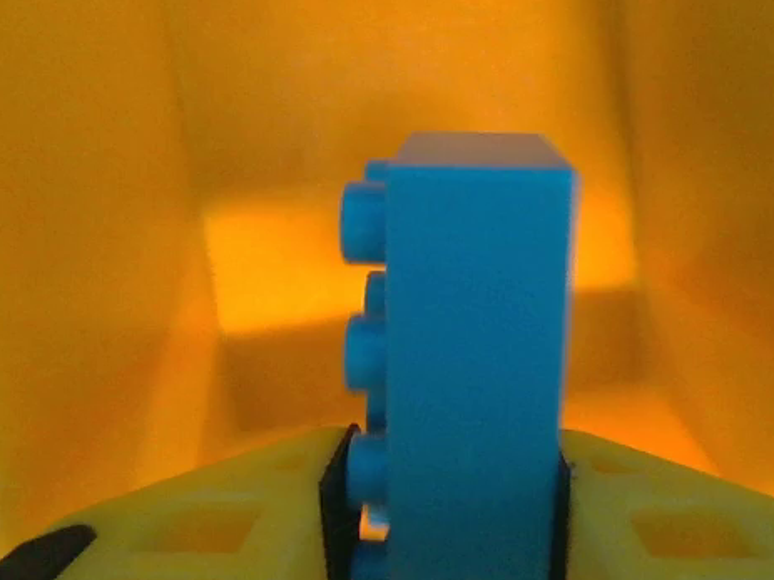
the yellow bin located at (x=741, y=159) in-plane fingertip correction (millimeters; use signs: + is right and down) = (45, -36)
the blue brick located at (x=462, y=358) in-plane fingertip correction (millimeters; count right and down as positive) = (2, -29)
remaining TCP advance to the yellow bin located at (x=741, y=159) (millimeters) = 26
